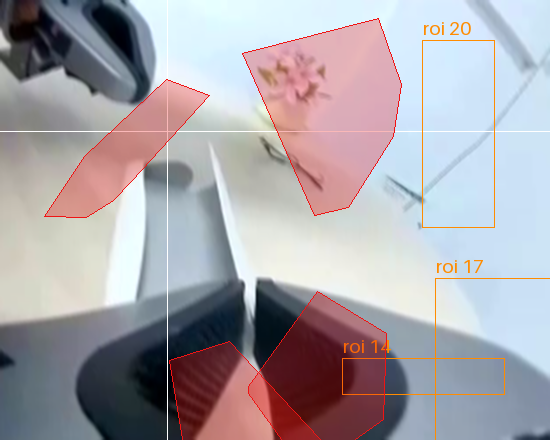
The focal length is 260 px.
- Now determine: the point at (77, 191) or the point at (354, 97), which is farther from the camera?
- The point at (354, 97).
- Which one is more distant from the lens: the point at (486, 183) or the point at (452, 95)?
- The point at (486, 183).
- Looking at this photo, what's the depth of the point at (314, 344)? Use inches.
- About 3.2 inches.
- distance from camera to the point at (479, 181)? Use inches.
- About 43.1 inches.
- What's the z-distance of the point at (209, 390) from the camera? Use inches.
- About 3.7 inches.
